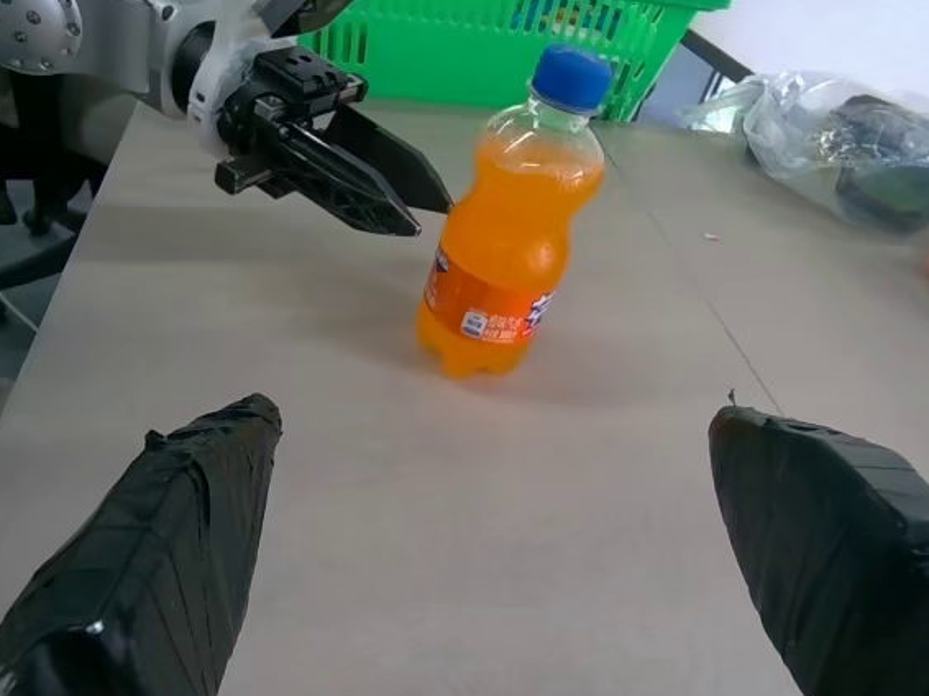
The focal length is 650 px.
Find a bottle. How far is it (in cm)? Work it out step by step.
Location: (509, 232)
Edge pixels: (453, 375), (583, 52)
Apparent size = √((583 - 453)² + (375 - 52)²) = 348 px
True size ≈ 15.6 cm
Distance from the camera = focal length × true size / apparent size = 650 × 15.6 / 348 = 29.1 cm
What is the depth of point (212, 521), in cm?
7.4
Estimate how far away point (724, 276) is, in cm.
45.0
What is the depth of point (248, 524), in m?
0.089
